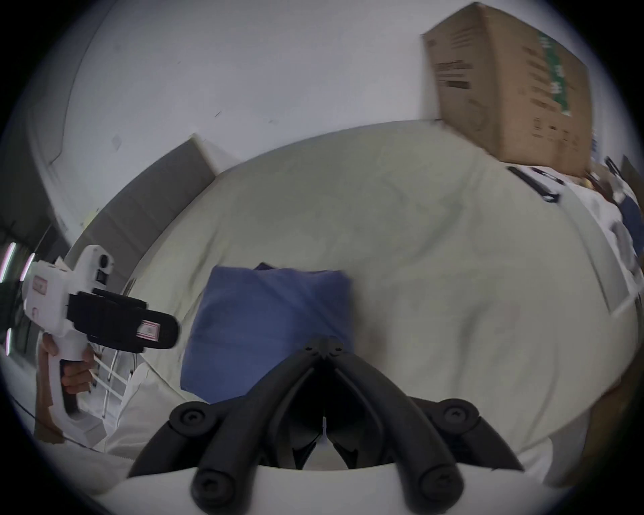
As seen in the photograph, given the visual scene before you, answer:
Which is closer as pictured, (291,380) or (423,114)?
(291,380)

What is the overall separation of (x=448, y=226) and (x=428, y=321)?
157mm

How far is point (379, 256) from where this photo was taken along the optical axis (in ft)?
0.849

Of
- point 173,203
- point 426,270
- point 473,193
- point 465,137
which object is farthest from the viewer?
point 173,203

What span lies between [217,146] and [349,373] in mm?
1487

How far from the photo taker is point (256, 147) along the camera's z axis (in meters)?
1.048

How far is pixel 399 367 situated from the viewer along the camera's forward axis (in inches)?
6.37

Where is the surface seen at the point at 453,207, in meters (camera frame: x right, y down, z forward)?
(0.229, -0.087, 0.274)

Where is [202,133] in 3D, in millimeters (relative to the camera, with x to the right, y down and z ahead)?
(-835, -871, 980)

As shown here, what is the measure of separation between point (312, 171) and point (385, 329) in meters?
0.498

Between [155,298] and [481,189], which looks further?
[155,298]

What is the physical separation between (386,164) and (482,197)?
0.260m

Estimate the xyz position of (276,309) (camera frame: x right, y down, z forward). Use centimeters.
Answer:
(-5.4, 6.3, 22.2)

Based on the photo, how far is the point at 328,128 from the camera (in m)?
0.903

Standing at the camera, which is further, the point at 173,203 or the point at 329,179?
the point at 173,203

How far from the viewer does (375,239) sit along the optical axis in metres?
0.282

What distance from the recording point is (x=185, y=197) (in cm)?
93.8

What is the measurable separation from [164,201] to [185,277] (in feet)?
2.553

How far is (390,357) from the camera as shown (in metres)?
0.172

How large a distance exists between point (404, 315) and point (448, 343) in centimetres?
6.1

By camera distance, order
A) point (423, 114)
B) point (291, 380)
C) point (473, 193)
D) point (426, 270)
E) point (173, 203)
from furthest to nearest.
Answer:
point (173, 203) → point (423, 114) → point (473, 193) → point (426, 270) → point (291, 380)

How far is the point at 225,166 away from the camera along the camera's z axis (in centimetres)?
118.0

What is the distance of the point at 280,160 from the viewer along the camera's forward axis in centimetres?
76.7
